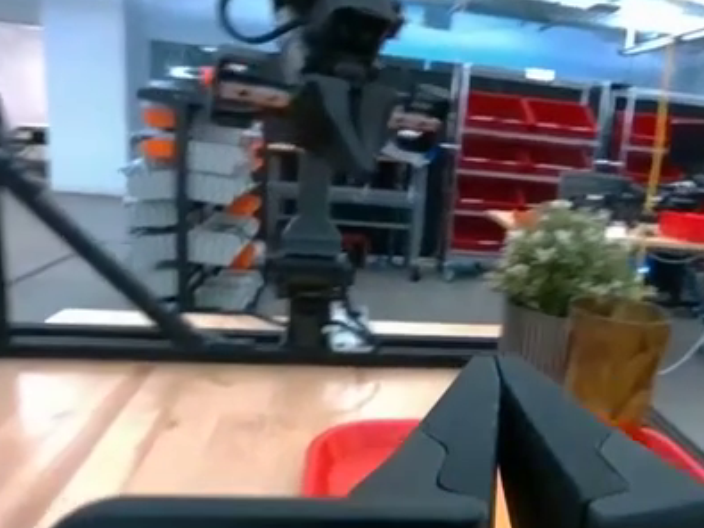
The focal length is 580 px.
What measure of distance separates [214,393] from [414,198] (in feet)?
12.696

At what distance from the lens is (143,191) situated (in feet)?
9.087

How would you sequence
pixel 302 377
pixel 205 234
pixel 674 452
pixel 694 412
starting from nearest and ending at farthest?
pixel 674 452 → pixel 302 377 → pixel 694 412 → pixel 205 234

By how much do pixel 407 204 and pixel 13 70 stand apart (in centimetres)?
355.1

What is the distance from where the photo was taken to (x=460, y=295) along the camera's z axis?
4247 millimetres

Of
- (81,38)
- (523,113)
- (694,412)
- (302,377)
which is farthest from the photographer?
(81,38)

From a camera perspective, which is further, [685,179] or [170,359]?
[685,179]

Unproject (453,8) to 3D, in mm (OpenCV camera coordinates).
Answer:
(896, -2233, 5009)

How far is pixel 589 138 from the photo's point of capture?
4.367 m

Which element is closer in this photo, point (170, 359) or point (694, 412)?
point (170, 359)

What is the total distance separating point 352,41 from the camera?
42.7 centimetres

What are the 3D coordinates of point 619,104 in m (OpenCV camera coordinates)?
(2.158, -1.294, 4.429)

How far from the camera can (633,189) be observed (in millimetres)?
2821

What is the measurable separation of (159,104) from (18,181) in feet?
7.010

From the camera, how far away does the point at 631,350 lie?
0.447 m

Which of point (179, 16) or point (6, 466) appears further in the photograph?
point (179, 16)

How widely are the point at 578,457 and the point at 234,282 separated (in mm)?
3226

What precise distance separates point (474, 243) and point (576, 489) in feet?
15.118

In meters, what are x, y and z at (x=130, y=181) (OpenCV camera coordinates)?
(-0.977, -0.370, 2.765)

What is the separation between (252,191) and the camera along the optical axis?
341.9cm

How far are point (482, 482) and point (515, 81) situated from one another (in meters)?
4.852

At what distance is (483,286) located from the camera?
14.849 ft

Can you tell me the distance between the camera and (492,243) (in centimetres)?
454.9
